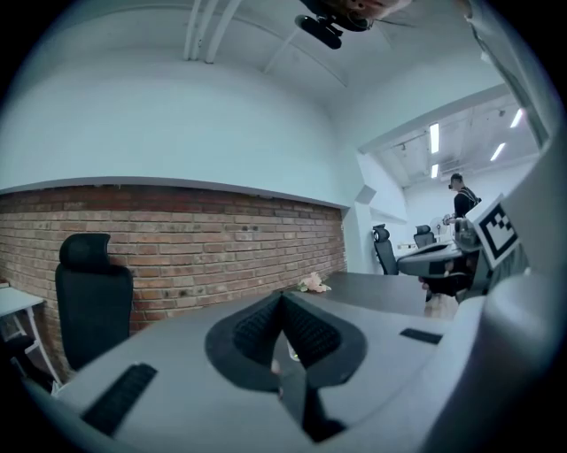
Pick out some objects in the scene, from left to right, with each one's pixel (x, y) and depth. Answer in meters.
1. pink flower: [314, 283]; 0.782 m
2. black office chair: [383, 246]; 1.321 m

